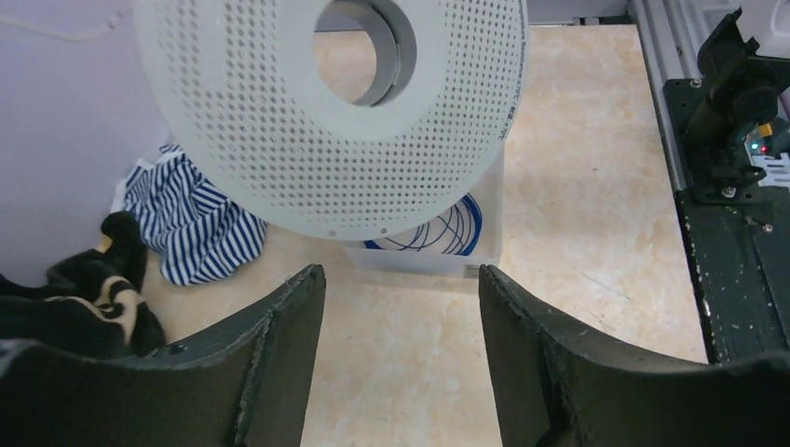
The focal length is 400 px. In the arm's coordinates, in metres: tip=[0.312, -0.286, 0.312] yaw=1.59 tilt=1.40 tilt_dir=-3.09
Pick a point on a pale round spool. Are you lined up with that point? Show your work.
Pale round spool: at (341, 169)
Going straight down, the gripper lands at: (459, 391)
Offset right in the picture ≈ -0.036 m
Offset up in the picture ≈ 0.070 m
Picture right, in the arm's axes = (cos(yaw), sin(yaw)) = (cos(1.59), sin(1.59)) = (-0.019, 1.000)
Picture up, in the arm's axes = (-sin(yaw), cos(yaw)) = (-1.000, -0.019)
Move = offset right * picture right + offset up * picture up = -0.036 * (-0.019, 1.000) + 0.070 * (-1.000, -0.019) = (-0.069, -0.037) m
Target = tip + move = (0.312, -0.286) + (-0.069, -0.037) = (0.243, -0.323) m
Length of the move = sqrt((-0.069)^2 + (-0.037)^2) = 0.078 m
Lined up (within 0.02 m)? 0.078 >= 0.02, so no
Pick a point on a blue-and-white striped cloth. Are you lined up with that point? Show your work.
Blue-and-white striped cloth: at (204, 235)
Going straight down, the gripper lands at: (459, 391)
Offset right in the picture ≈ -0.294 m
Offset up in the picture ≈ 0.177 m
Picture right, in the arm's axes = (cos(yaw), sin(yaw)) = (cos(1.59), sin(1.59)) = (-0.019, 1.000)
Picture up, in the arm's axes = (-sin(yaw), cos(yaw)) = (-1.000, -0.019)
Move = offset right * picture right + offset up * picture up = -0.294 * (-0.019, 1.000) + 0.177 * (-1.000, -0.019) = (-0.171, -0.297) m
Target = tip + move = (0.312, -0.286) + (-0.171, -0.297) = (0.141, -0.583) m
Length of the move = sqrt((-0.171)^2 + (-0.297)^2) = 0.343 m
Lined up (within 0.02 m)? 0.343 >= 0.02, so no
